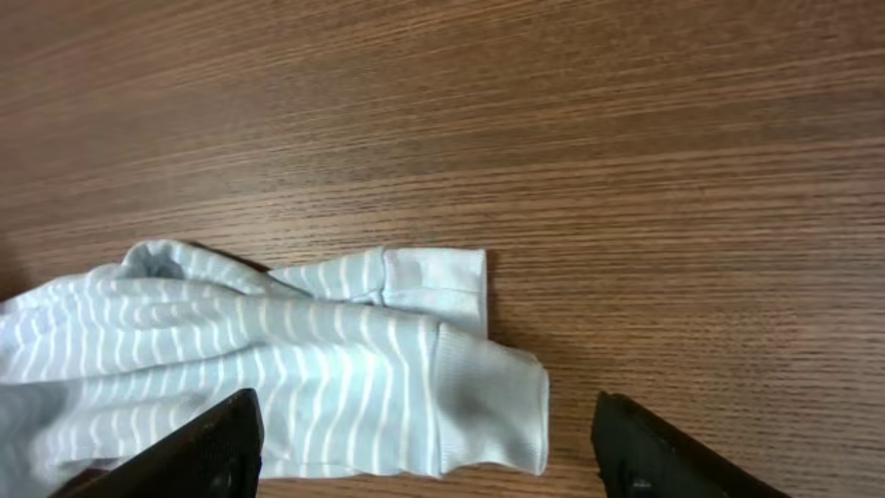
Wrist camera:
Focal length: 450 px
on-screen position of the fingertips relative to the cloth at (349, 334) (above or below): below
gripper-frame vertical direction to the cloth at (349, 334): down
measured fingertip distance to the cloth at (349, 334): 7.6 centimetres
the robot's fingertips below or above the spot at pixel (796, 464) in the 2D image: above
